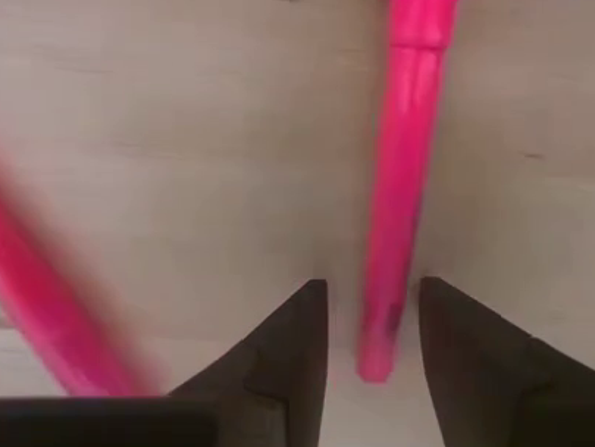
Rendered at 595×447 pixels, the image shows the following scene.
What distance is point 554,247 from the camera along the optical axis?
9.8cm

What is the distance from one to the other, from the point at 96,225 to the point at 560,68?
10.1 cm

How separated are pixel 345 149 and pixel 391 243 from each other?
0.069 feet

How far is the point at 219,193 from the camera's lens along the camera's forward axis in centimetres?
10.3

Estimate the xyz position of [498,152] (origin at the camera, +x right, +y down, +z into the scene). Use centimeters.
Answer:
(4.0, -1.4, 9.1)

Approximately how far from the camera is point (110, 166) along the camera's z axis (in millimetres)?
103

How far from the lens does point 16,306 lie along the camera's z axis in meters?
0.109

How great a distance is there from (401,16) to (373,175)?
31 millimetres

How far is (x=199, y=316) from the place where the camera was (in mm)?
116

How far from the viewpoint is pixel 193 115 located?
97 millimetres

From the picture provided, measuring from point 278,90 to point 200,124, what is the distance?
17 mm

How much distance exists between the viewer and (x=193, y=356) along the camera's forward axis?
0.121 m

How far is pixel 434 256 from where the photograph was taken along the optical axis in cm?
10.2

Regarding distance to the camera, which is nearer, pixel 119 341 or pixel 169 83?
pixel 169 83

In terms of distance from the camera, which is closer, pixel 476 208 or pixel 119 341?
pixel 476 208

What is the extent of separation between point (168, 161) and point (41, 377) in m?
0.073

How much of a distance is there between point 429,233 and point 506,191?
0.018 m

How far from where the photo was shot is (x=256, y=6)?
87 mm

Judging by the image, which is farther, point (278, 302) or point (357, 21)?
point (278, 302)

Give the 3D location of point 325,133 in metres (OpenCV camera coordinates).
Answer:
(0.006, -0.018, 0.095)

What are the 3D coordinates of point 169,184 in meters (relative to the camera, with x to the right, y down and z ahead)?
(-0.027, -0.008, 0.103)
